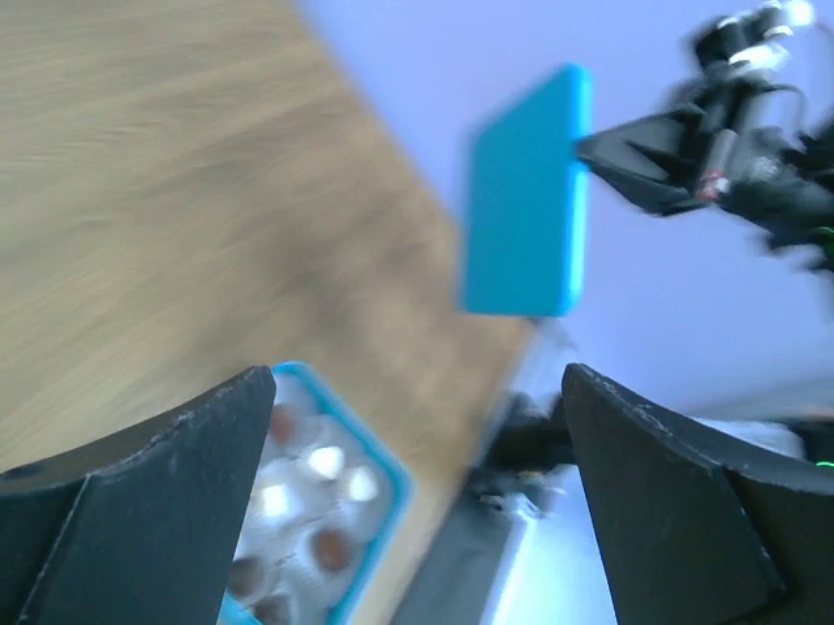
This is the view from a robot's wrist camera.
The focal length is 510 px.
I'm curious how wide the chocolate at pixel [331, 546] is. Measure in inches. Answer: 1.4in.
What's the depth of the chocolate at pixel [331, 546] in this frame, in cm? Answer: 46.4cm.
